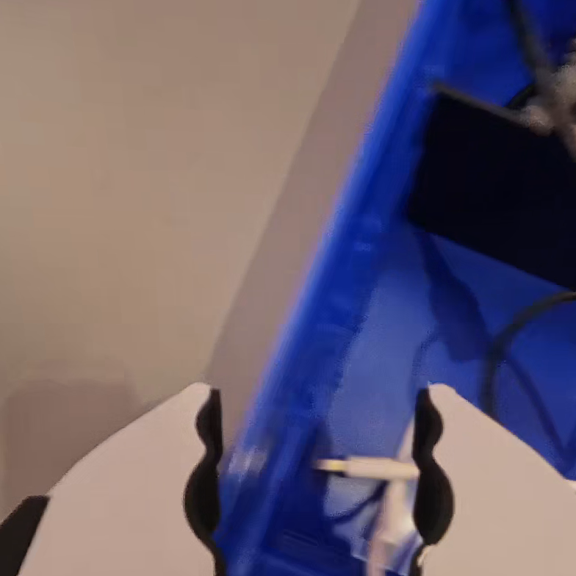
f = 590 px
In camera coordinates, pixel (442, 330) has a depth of 23.2 cm.
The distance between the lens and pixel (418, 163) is 20.8 cm.
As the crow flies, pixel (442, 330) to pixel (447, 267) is 2.6 cm.
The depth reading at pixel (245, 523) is 14.3 cm.
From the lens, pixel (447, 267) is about 24.1 cm away.
